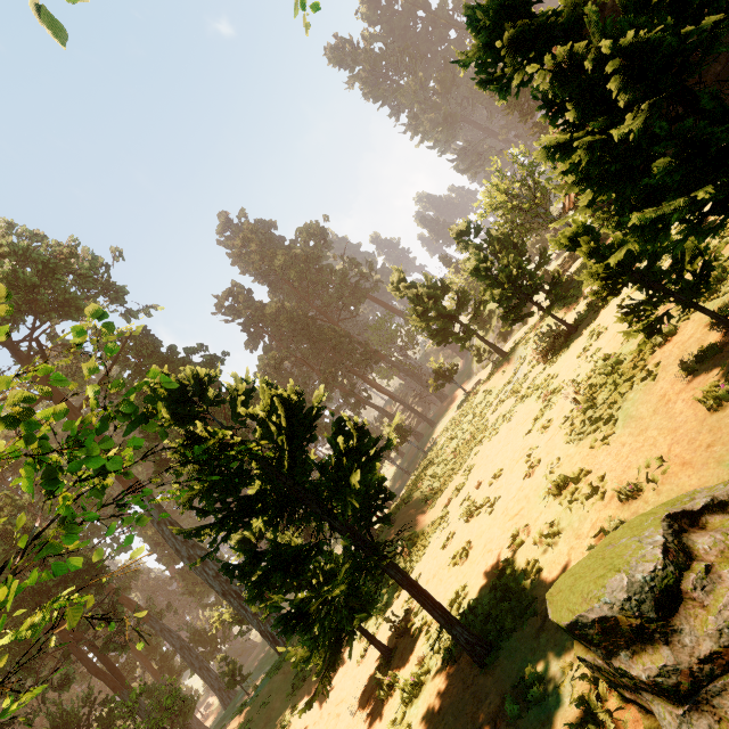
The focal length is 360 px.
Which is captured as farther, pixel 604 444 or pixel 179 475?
pixel 604 444

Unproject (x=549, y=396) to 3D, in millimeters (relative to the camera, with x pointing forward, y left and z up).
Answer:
(14094, -7157, -1255)

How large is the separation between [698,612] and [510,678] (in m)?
4.07

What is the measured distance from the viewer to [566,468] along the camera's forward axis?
909cm

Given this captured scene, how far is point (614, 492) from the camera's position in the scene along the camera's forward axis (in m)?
6.44

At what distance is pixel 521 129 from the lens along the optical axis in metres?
76.0

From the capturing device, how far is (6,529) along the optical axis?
2695 centimetres

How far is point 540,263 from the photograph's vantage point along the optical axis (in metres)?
24.4

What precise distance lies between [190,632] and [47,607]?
1899 inches

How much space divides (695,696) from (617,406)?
6.71m

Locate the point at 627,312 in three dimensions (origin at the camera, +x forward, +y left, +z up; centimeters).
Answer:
(657, -474, 93)

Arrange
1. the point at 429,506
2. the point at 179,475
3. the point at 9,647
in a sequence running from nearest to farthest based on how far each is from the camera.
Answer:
1. the point at 179,475
2. the point at 429,506
3. the point at 9,647

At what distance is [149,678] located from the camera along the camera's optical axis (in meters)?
52.7

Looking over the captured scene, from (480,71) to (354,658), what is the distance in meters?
17.8

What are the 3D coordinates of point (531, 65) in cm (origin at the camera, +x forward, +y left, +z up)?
(359, -164, 294)

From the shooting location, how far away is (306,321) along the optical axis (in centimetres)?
5019

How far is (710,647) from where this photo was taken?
3.03 m

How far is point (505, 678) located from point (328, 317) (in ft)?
173

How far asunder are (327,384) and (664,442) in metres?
42.3

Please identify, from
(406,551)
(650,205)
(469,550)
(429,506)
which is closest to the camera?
(650,205)

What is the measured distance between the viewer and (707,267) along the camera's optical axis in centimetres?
586

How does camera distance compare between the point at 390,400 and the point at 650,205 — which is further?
the point at 390,400

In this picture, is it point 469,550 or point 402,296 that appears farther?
point 402,296
